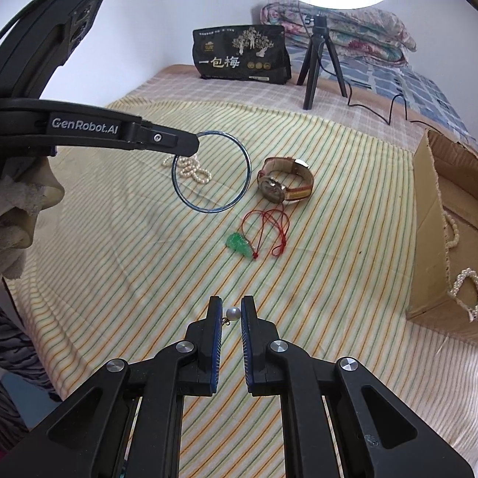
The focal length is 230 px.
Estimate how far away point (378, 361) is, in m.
0.136
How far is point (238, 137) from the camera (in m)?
0.293
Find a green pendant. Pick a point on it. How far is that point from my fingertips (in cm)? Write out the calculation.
Where the fingertips would meet: at (233, 306), depth: about 12.9 cm
Green pendant: at (240, 244), depth: about 20.5 cm
Ahead = object depth - fingertip depth = 20.5 - 12.9 = 7.6 cm
Right of the fingertips: about 0.7 cm
Down from the fingertips: about -3.6 cm
Total distance = sqrt(ahead^2 + right^2 + down^2) = sqrt(7.6^2 + 0.7^2 + (-3.6)^2) = 8.4 cm
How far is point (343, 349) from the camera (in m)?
0.148
